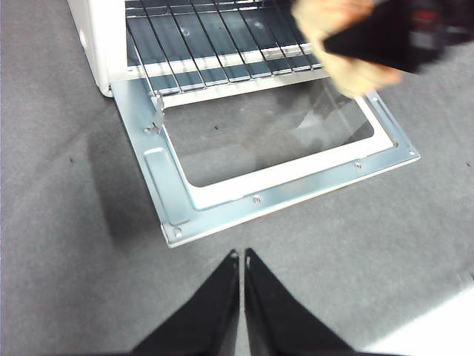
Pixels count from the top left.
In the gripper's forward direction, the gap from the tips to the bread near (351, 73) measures 168 mm.
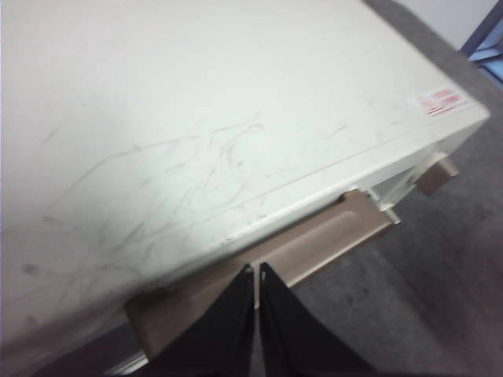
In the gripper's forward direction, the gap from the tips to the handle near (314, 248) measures 33 mm.
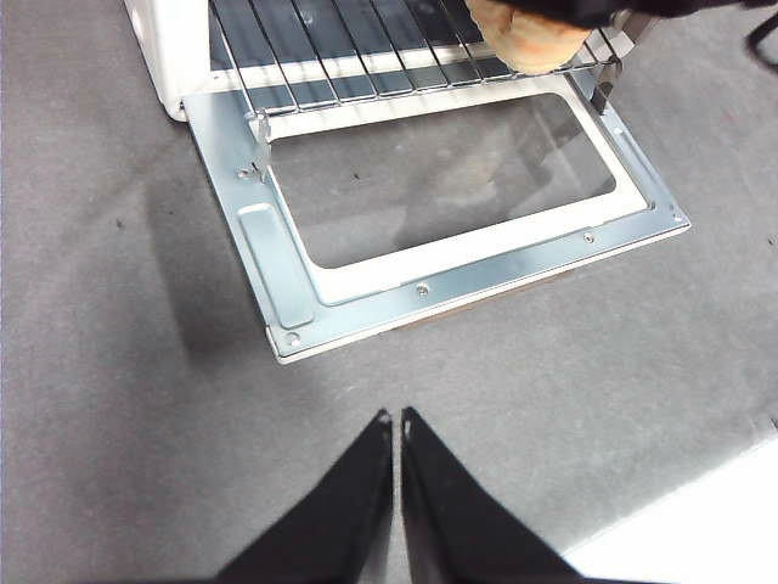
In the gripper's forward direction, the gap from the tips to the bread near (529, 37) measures 211 mm.
